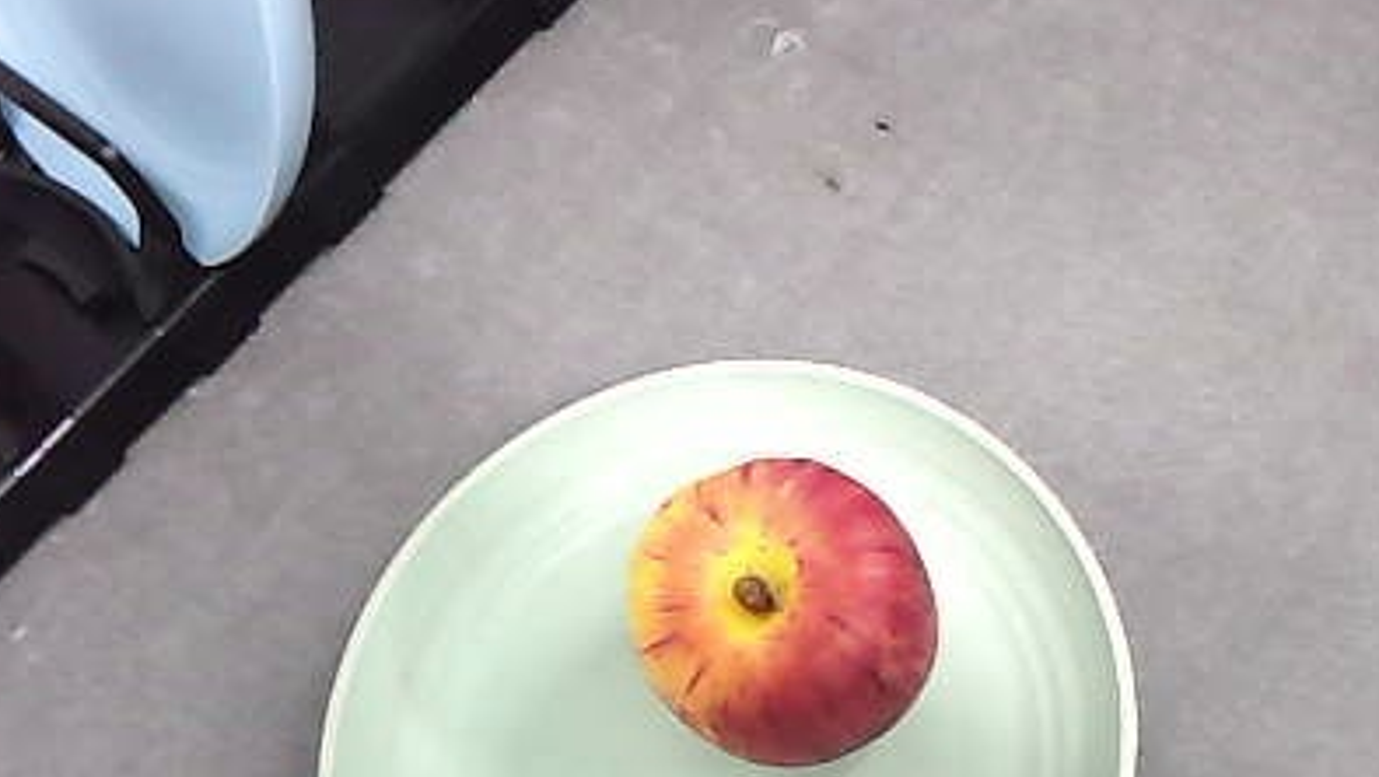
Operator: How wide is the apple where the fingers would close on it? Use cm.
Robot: Close to 7.2cm.
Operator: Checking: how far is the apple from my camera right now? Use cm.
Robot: It's roughly 37.0cm from the lens.
